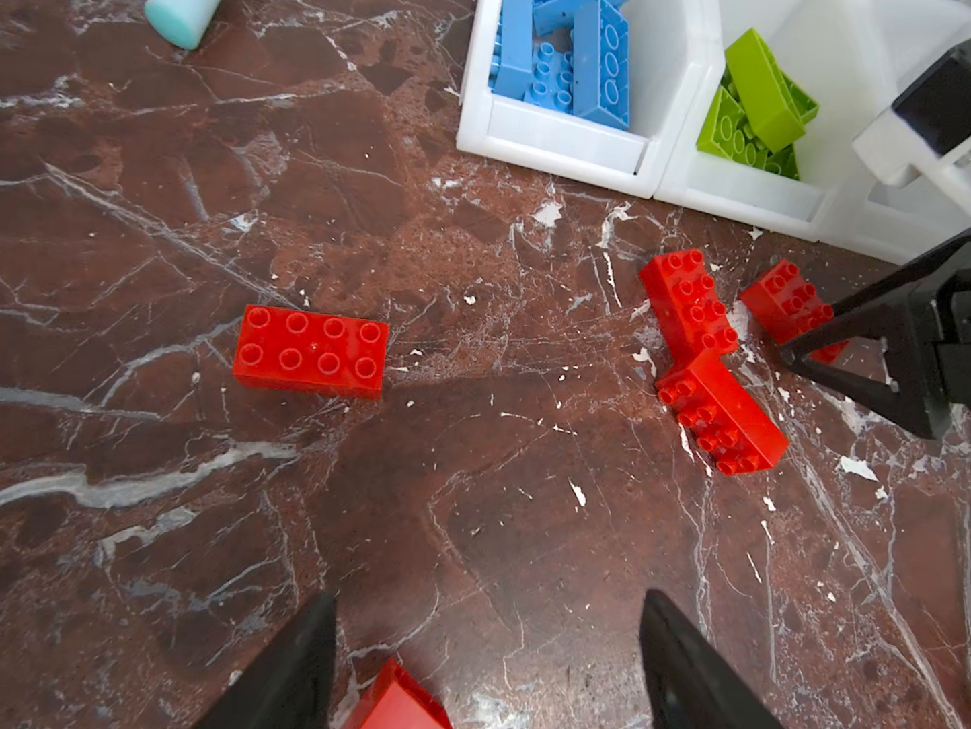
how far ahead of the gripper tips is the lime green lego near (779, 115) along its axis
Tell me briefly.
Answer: 22.9 centimeters more.
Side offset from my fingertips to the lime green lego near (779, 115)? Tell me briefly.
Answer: Something like 17.2 centimeters right.
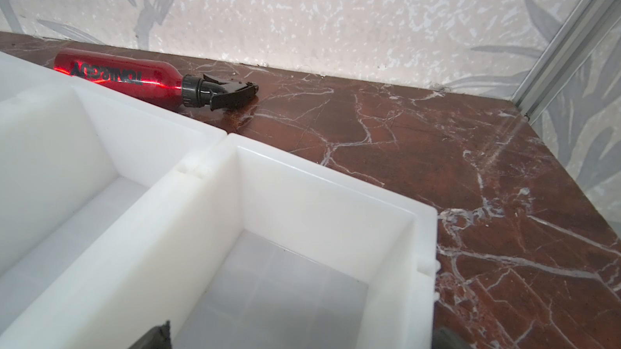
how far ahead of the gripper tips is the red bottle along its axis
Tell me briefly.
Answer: 21.9 centimeters more.
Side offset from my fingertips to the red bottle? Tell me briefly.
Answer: Something like 14.3 centimeters left.
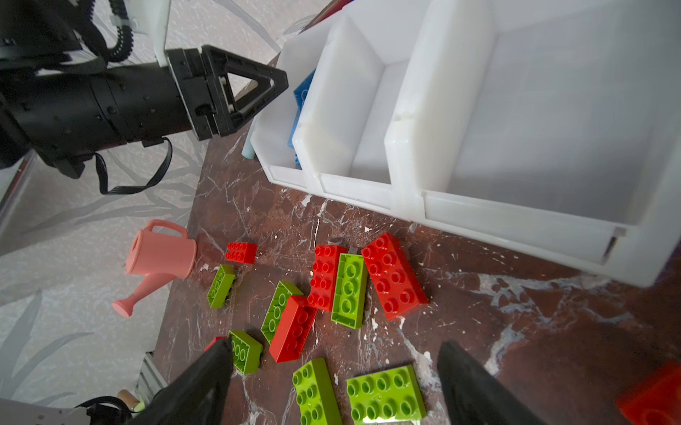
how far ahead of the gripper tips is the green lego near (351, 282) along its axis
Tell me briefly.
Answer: 12.2 centimeters more.
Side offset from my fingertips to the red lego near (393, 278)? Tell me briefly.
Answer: Something like 5.3 centimeters right.
